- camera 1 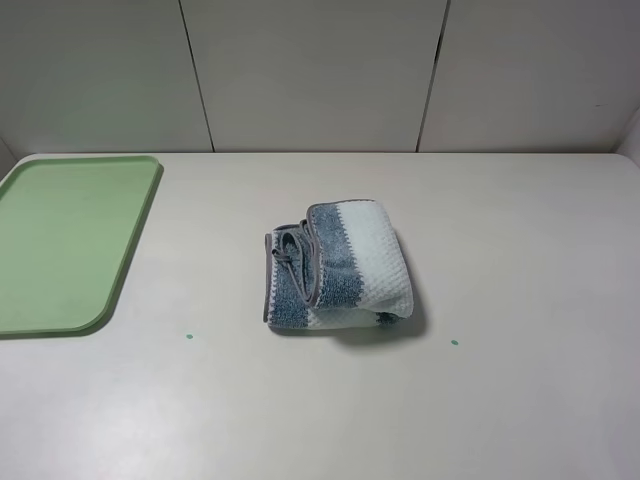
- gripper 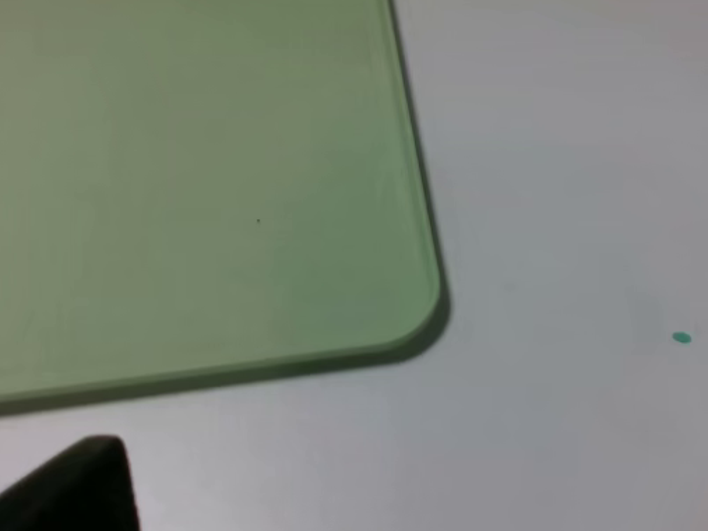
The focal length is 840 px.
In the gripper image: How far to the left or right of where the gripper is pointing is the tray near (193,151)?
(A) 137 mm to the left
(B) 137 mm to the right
(A) 137 mm to the left
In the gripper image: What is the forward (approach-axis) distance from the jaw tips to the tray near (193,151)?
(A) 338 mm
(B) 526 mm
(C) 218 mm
(A) 338 mm
